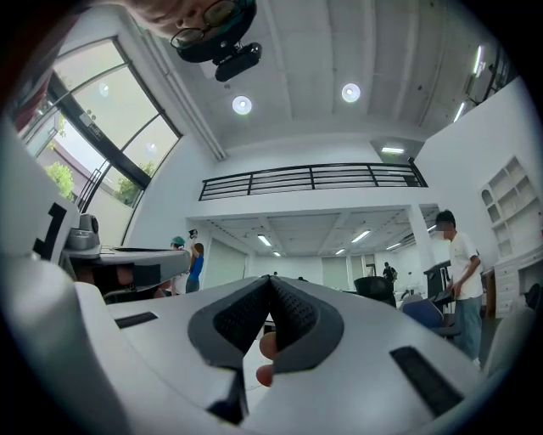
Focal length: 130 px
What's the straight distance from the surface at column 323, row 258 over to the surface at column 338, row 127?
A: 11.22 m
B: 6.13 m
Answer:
B
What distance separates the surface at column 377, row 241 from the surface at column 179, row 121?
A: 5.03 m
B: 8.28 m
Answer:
B
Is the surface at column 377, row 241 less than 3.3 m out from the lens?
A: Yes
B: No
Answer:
B
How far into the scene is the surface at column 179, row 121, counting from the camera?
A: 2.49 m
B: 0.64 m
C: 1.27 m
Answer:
A
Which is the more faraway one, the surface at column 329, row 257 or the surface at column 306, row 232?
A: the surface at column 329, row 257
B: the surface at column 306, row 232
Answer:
A
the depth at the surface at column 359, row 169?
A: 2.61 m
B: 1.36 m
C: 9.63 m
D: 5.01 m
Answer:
A
